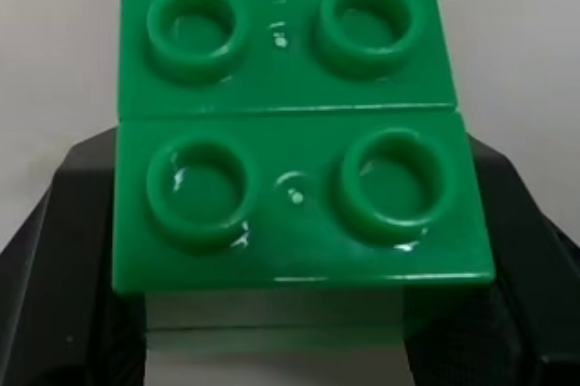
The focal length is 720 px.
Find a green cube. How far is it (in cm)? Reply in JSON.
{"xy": [298, 203], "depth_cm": 6.7}
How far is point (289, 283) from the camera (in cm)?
6.5
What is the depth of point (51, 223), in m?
0.07
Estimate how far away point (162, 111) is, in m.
0.07
